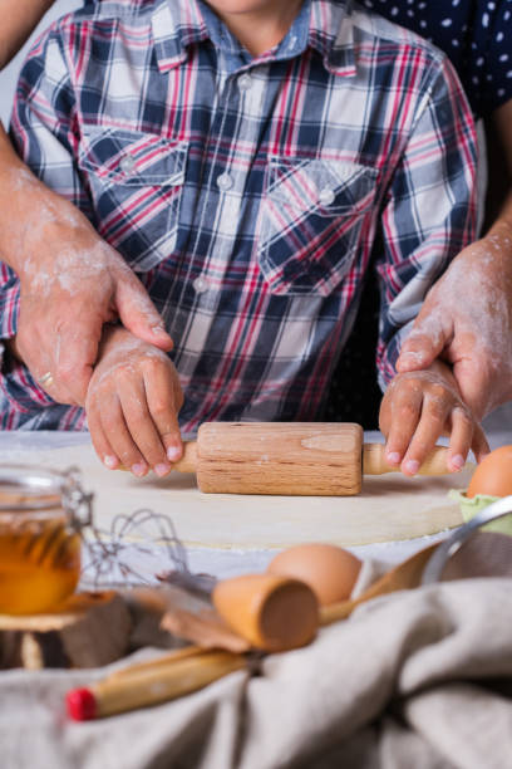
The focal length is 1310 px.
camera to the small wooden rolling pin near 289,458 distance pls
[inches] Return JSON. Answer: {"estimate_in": 43.1}
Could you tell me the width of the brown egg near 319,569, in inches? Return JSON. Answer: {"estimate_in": 1.4}
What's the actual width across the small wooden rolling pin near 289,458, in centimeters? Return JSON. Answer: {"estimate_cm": 5.9}
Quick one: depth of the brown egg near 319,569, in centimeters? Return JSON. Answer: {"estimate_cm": 80.3}
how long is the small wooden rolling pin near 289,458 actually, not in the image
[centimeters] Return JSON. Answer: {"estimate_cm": 22.5}
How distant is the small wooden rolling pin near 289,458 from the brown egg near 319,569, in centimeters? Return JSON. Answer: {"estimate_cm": 29.5}
